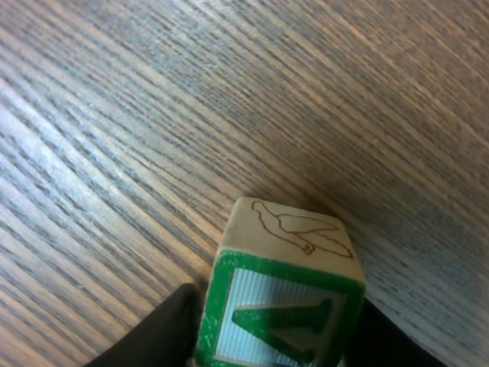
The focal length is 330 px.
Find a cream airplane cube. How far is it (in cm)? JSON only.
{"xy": [284, 295], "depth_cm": 6.5}
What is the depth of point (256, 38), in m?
0.08
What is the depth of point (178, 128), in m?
0.09
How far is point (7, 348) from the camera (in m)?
0.11
